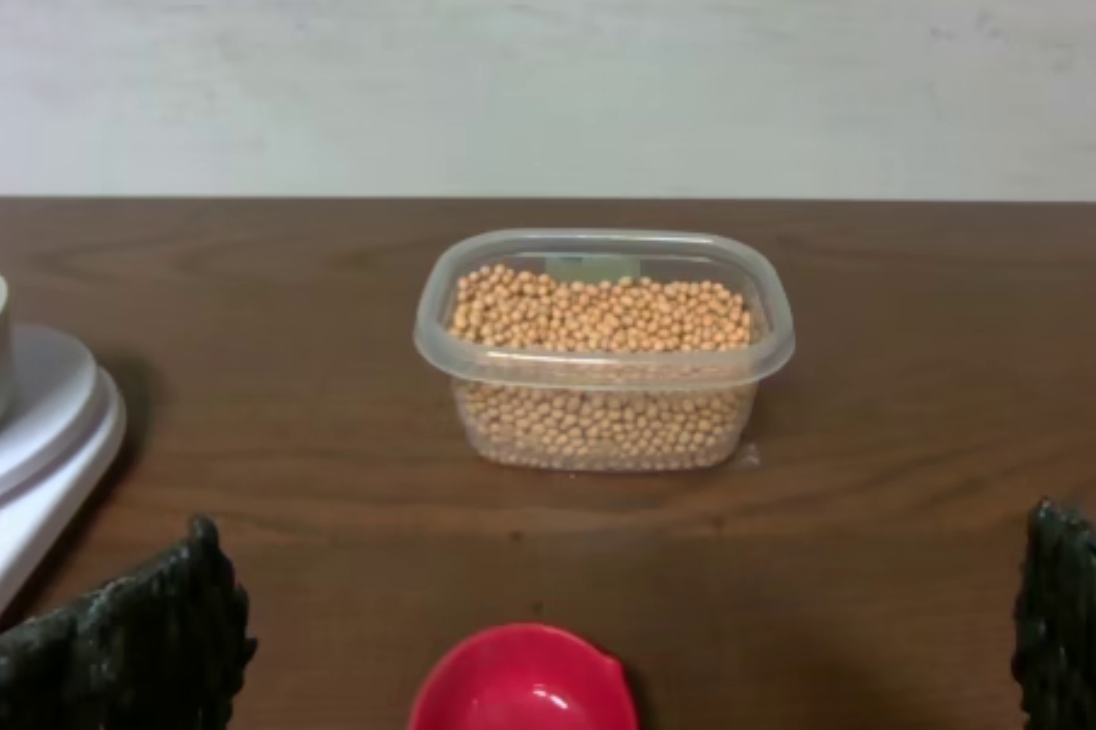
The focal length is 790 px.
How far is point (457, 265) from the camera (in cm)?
36.7
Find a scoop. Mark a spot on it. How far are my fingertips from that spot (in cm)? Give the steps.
Where the fingertips would meet: pixel (611, 610), depth ≈ 9.5 cm
Scoop: pixel (520, 699), depth ≈ 23.9 cm
Ahead = object depth - fingertip depth = 23.9 - 9.5 = 14.4 cm
Right of the fingertips ≈ -2.8 cm
Down from the fingertips ≈ 8.1 cm
Distance = sqrt(ahead^2 + right^2 + down^2) = sqrt(14.4^2 + (-2.8)^2 + 8.1^2) = 16.8 cm
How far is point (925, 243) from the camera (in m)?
0.557
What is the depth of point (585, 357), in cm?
30.4
